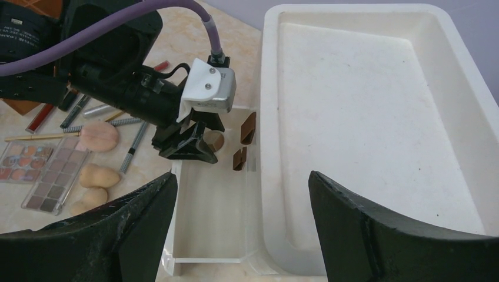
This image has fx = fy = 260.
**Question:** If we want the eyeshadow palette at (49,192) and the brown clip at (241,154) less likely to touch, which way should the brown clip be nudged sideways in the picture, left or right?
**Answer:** Right

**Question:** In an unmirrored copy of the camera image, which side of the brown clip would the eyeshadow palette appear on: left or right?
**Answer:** Left

